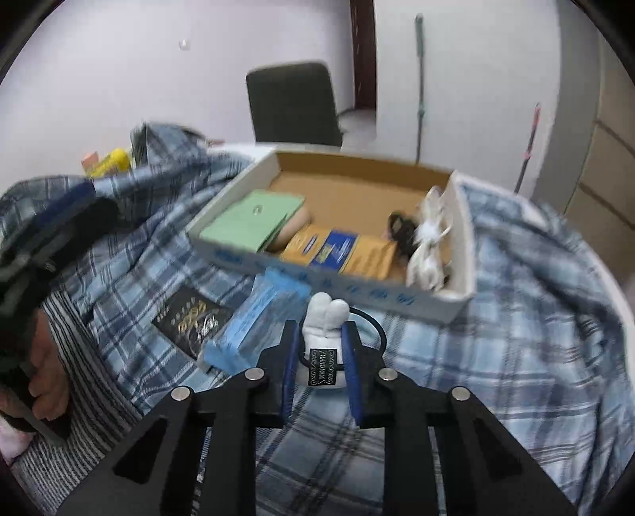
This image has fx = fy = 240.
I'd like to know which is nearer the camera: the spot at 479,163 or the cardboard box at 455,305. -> the cardboard box at 455,305
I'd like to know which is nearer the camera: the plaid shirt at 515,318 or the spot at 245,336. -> the spot at 245,336
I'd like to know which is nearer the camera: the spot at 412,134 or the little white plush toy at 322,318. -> the little white plush toy at 322,318
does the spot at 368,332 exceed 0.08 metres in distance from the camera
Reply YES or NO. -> YES
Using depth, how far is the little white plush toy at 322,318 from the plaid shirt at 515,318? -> roughly 18.0 centimetres
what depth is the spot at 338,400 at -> roughly 13.9 centimetres
